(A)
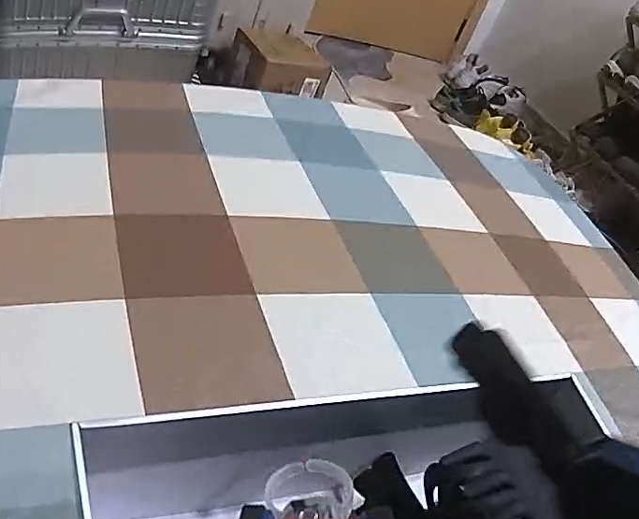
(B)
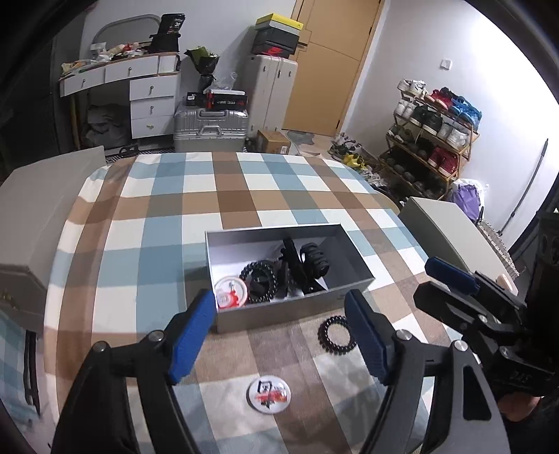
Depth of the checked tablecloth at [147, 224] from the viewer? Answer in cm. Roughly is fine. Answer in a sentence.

It's roughly 29 cm from the lens.

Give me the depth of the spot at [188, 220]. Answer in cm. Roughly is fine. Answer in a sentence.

That's 32 cm.

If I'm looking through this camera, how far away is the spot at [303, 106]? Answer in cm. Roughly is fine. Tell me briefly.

192 cm.

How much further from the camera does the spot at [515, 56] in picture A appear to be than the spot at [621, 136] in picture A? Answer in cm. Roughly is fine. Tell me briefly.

Estimated 64 cm.

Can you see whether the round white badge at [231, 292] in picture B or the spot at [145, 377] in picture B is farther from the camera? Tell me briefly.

Probably the round white badge at [231, 292] in picture B.

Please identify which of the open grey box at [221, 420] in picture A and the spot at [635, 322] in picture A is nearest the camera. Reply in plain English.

Should be the open grey box at [221, 420] in picture A.

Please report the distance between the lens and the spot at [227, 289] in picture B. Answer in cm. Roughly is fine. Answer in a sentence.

It's about 24 cm away.

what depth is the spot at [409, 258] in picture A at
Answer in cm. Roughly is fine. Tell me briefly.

Roughly 35 cm from the viewpoint.

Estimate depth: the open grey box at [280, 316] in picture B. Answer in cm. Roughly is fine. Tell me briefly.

About 22 cm.

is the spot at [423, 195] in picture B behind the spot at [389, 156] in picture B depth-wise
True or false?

false

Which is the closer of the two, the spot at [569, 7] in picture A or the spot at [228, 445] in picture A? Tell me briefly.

Closer: the spot at [228, 445] in picture A

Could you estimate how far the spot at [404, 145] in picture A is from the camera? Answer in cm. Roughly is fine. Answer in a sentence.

The camera is 47 cm from the spot at [404, 145] in picture A.

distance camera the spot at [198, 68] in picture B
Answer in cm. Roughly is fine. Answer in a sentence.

I'd say 119 cm.

